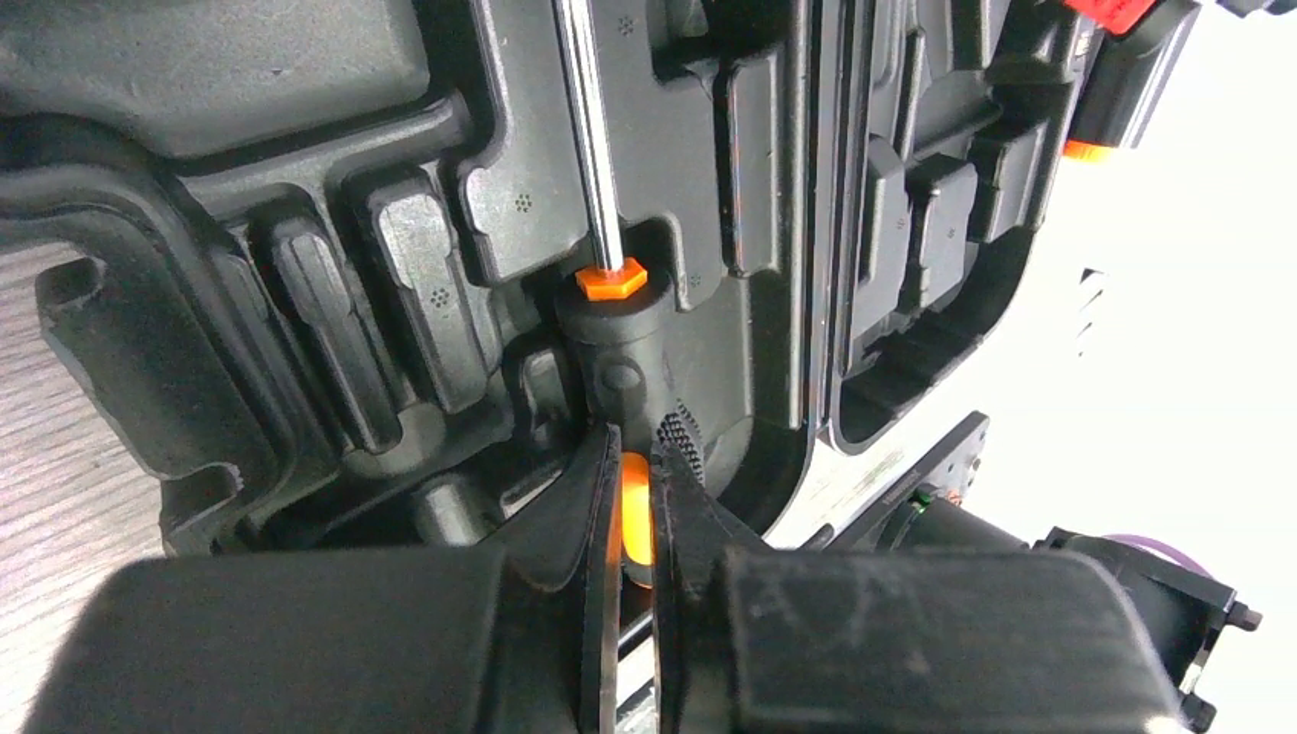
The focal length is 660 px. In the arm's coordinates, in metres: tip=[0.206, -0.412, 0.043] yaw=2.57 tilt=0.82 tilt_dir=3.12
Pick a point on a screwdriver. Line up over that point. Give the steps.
Screwdriver: at (618, 305)
Going straight down, the gripper lands at: (616, 438)
Offset right in the picture: about -0.004 m
Offset up in the picture: about 0.036 m
Picture right, in the arm's axes = (cos(yaw), sin(yaw)) = (cos(2.57), sin(2.57)) = (-0.841, 0.541)
Picture up, in the arm's axes = (-sin(yaw), cos(yaw)) = (-0.541, -0.841)
Move = offset right * picture right + offset up * picture up = -0.004 * (-0.841, 0.541) + 0.036 * (-0.541, -0.841) = (-0.016, -0.032) m
Goal = tip + move = (0.206, -0.412) + (-0.016, -0.032) = (0.190, -0.444) m
Length of the move = sqrt((-0.016)^2 + (-0.032)^2) = 0.036 m
Lined up already (within 0.02 m)? 0.036 >= 0.02, so no
